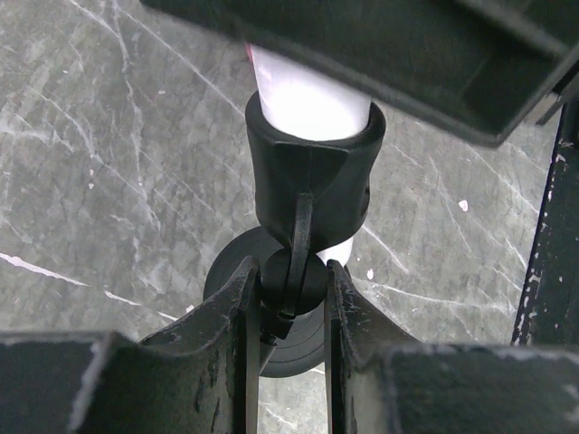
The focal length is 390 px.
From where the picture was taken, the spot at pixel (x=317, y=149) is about 0.105m away.
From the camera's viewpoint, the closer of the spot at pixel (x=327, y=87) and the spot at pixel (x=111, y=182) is the spot at pixel (x=327, y=87).
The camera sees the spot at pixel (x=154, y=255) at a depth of 0.300m.
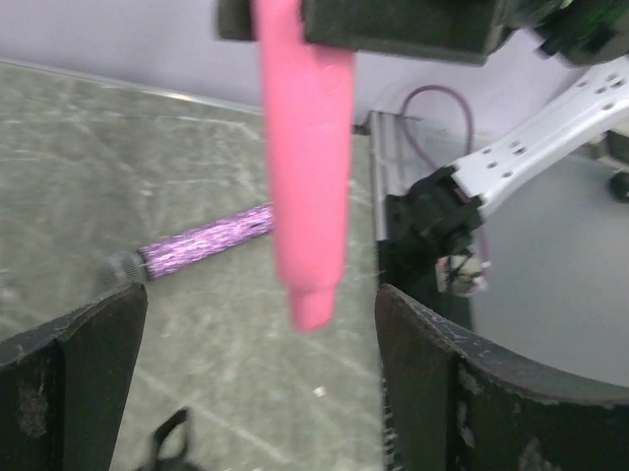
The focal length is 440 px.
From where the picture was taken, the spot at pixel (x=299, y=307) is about 0.210m away.
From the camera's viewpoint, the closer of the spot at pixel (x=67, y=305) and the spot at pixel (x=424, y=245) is the spot at pixel (x=67, y=305).
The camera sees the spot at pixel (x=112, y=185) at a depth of 0.567m.
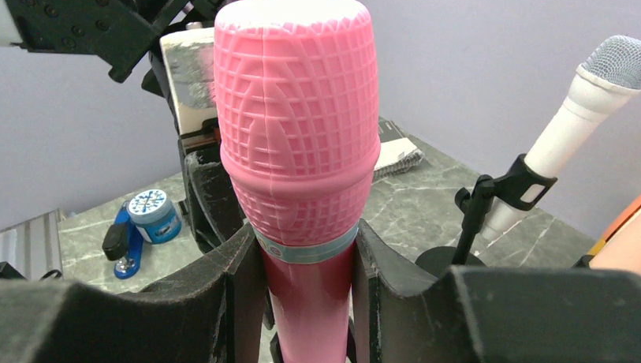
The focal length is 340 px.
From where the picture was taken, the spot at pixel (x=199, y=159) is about 0.168m away.
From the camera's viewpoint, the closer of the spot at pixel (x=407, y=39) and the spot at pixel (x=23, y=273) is the spot at pixel (x=23, y=273).
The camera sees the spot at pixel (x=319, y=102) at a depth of 0.074m.
